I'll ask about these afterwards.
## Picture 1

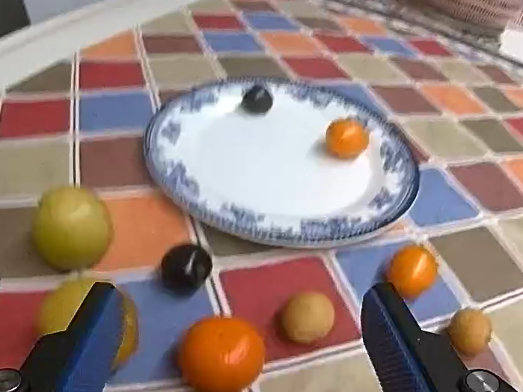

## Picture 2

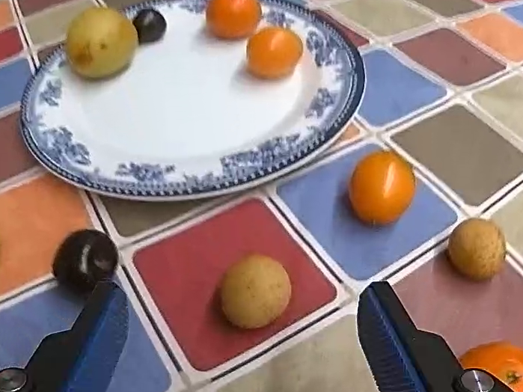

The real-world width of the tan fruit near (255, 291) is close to 2.8 centimetres.
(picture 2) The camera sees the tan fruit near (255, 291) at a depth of 16.5 centimetres.
